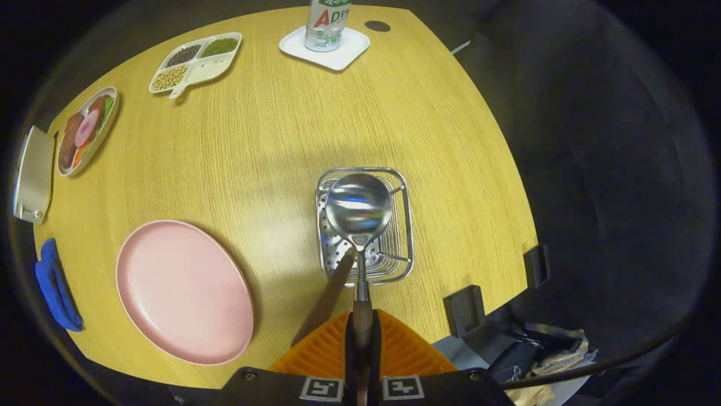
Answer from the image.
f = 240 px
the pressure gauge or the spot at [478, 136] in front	Not visible.
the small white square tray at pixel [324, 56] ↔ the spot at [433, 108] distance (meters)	0.201
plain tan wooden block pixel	No plain tan wooden block visible.
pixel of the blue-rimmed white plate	No blue-rimmed white plate in view.
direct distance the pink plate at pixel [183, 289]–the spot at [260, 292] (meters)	0.099
